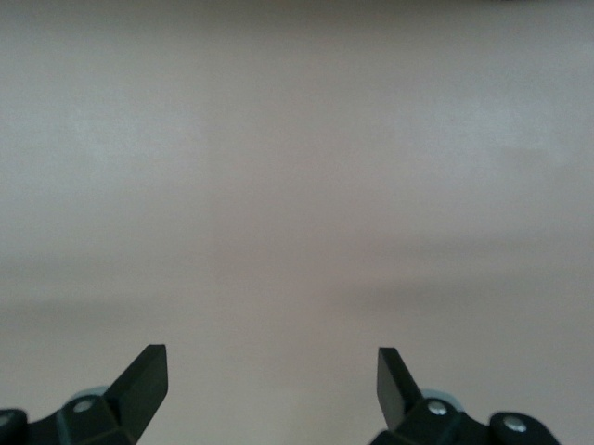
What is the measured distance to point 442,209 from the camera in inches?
23.01

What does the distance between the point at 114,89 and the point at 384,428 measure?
28.13 inches

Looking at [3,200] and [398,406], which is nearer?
[398,406]

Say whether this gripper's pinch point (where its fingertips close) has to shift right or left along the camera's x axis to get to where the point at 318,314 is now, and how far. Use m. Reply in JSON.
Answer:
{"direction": "right", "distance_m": 0.043}

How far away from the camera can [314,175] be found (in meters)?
0.568

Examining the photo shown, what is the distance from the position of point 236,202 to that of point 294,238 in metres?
0.109

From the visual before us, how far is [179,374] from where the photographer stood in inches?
23.55

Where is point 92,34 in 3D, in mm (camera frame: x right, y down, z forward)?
(-308, -282, 529)

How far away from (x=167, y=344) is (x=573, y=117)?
759 mm

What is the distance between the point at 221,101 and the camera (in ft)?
1.800

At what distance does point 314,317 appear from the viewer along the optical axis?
59.6 cm

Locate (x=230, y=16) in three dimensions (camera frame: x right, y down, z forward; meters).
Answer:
(-0.103, -0.312, 0.535)

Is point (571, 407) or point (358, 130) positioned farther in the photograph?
point (571, 407)

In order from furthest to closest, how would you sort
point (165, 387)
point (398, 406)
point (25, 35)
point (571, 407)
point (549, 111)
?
point (571, 407) → point (549, 111) → point (25, 35) → point (165, 387) → point (398, 406)

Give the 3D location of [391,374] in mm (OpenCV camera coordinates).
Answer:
(32, 53, 125)

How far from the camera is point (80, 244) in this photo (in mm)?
565

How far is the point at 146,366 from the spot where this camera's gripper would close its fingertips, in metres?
0.057

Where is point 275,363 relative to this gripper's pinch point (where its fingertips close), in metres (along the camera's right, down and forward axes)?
(-0.030, 0.176, 0.439)

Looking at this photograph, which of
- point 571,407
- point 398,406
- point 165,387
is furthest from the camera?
point 571,407

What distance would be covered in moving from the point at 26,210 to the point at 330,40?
54.1cm

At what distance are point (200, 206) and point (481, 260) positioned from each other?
47.0cm

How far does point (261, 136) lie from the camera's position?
55.8cm

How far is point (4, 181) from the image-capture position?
0.548 m

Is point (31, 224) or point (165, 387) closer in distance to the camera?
point (165, 387)

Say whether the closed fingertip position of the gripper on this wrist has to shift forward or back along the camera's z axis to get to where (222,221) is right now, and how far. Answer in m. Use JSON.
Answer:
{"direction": "forward", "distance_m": 0.406}

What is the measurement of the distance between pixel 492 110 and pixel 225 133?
424 millimetres

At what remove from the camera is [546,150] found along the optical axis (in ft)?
1.905
